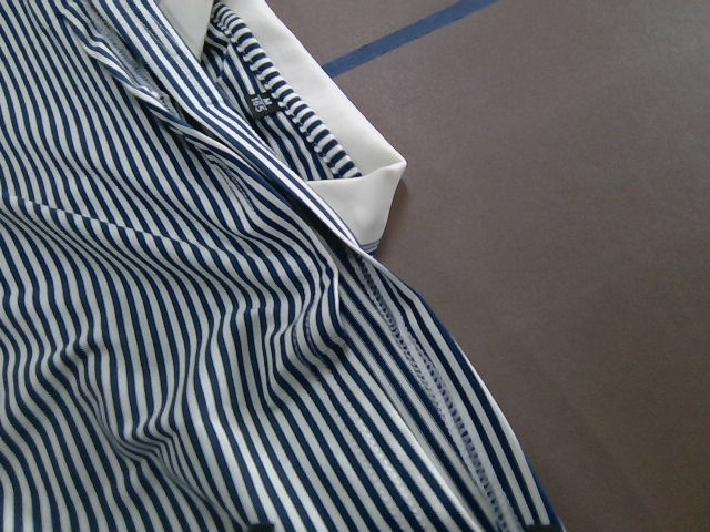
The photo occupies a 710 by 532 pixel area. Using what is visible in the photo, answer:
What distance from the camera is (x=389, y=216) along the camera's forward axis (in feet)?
0.779

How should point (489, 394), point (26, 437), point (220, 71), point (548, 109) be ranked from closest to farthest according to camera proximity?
point (489, 394) → point (26, 437) → point (548, 109) → point (220, 71)

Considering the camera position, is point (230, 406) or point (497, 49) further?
point (497, 49)

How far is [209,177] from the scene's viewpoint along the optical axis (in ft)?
0.798

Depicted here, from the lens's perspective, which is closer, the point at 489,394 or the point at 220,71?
the point at 489,394

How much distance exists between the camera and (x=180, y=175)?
0.243 meters

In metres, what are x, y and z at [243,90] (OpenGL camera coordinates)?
(-0.057, 0.087, -0.257)

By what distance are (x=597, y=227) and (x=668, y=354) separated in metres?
0.059

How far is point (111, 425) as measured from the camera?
20.3cm

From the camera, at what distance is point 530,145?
241 millimetres

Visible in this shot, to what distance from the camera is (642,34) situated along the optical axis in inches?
9.99

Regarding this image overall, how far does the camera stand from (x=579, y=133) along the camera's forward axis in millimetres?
240

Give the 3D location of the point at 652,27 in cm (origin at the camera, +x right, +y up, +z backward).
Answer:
(14.8, 11.9, -25.5)

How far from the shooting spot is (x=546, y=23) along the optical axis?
26.3 cm

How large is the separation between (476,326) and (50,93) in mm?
251

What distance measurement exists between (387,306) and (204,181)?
0.107 meters

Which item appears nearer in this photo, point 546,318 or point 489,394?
point 489,394

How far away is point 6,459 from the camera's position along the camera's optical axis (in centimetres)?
21.2

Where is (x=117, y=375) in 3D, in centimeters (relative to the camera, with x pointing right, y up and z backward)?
(-9.9, -4.6, -21.3)

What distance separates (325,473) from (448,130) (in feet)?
0.539

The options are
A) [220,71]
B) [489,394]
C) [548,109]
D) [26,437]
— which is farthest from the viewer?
[220,71]

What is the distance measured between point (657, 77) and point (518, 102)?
0.218 feet

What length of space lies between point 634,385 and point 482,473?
72mm
